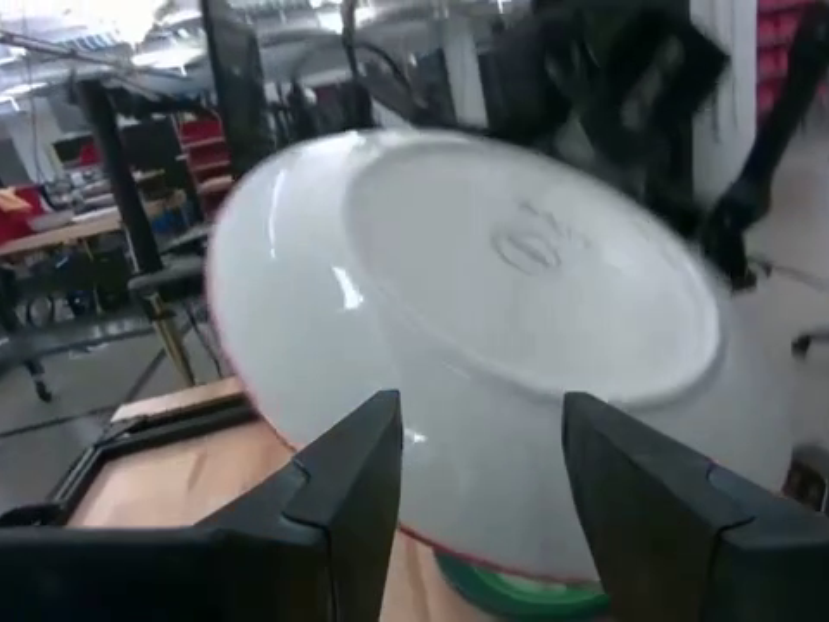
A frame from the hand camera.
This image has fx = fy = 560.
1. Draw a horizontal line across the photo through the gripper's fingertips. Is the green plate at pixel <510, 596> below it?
yes
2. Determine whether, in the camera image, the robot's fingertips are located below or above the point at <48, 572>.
above
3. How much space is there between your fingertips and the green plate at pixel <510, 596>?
36.7 centimetres
